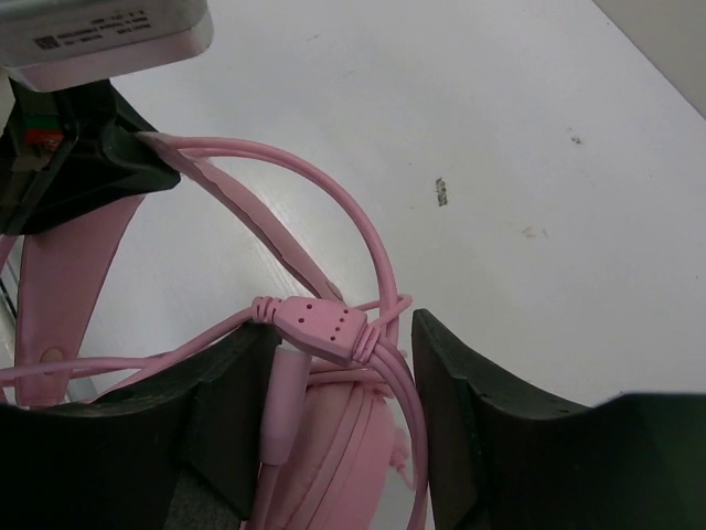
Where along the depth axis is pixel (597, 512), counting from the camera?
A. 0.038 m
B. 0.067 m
A
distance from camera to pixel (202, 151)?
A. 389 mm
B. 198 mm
B
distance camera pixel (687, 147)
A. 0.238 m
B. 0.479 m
B
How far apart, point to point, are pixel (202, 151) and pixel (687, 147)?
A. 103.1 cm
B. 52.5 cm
B
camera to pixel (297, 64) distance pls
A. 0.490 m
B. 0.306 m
A
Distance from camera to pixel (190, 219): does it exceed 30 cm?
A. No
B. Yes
B
